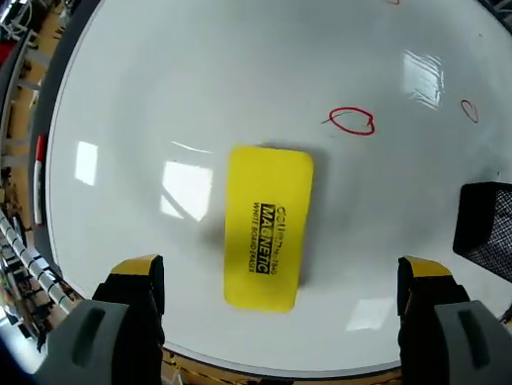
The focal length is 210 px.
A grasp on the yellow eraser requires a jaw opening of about 0.046 meters.
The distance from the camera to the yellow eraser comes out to 0.117 meters.
